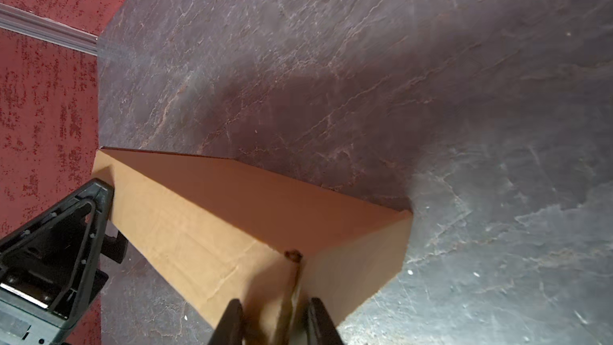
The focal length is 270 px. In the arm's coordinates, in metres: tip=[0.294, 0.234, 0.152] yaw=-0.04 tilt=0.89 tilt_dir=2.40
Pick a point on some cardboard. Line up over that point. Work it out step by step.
Cardboard: at (238, 232)
Where the gripper would land: (269, 313)
Error right in the picture ≈ -0.008 m
Error up in the picture ≈ 0.026 m
Picture right, in the arm's axes = (cos(yaw), sin(yaw)) = (cos(-0.04), sin(-0.04)) = (0.999, -0.040)
Picture up, in the arm's axes = (-sin(yaw), cos(yaw)) = (0.040, 0.999)
Move = error right × picture right + error up × picture up = -0.008 × (0.999, -0.040) + 0.026 × (0.040, 0.999) = (-0.007, 0.026) m
New position = tip + move = (0.294, 0.234) + (-0.007, 0.026) = (0.287, 0.260) m
Distance to move = √((-0.007)² + 0.026²) = 0.027 m
Already lined up (within 0.02 m)? 0.027 ≥ 0.02, so no
